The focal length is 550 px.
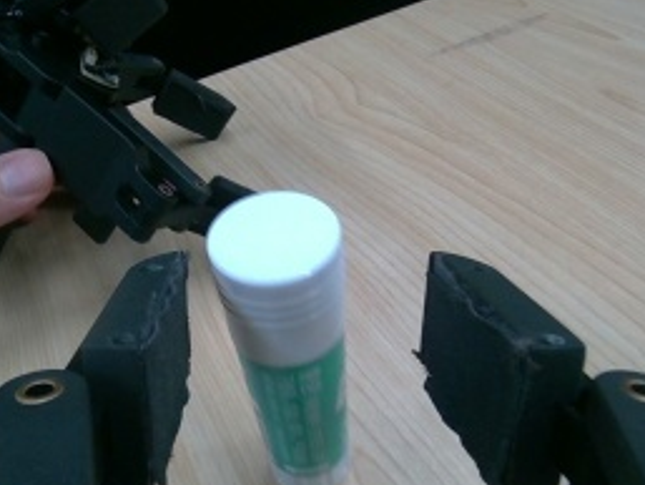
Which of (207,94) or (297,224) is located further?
(207,94)

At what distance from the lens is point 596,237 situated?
0.754 ft

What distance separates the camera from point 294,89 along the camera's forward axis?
13.19 inches

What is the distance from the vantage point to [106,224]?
206mm

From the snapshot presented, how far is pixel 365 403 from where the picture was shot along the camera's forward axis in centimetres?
18.1

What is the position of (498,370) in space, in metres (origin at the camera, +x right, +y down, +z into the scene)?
(0.024, 0.018, 0.079)

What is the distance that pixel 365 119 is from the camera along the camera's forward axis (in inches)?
12.01

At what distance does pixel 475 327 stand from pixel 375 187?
18.2 cm

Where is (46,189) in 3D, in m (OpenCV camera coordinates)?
(-0.095, -0.018, 0.179)

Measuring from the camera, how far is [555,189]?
0.827 feet

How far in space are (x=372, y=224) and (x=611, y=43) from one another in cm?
20.9

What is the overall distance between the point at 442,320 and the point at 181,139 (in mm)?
245

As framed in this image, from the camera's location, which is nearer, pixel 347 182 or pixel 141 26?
pixel 141 26

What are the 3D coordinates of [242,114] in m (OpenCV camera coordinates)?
(-0.048, -0.075, 0.320)

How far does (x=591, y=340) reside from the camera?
0.20 metres

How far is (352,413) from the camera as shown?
0.18 m

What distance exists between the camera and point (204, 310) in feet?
0.70

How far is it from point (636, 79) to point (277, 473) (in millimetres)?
284

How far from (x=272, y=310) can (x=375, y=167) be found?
18.5 cm

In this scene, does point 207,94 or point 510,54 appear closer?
point 207,94

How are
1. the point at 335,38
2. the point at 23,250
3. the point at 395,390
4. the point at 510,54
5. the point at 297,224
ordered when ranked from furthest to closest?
the point at 335,38 → the point at 510,54 → the point at 23,250 → the point at 395,390 → the point at 297,224

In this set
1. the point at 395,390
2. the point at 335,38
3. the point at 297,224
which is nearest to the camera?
the point at 297,224

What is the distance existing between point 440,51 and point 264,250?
294 millimetres
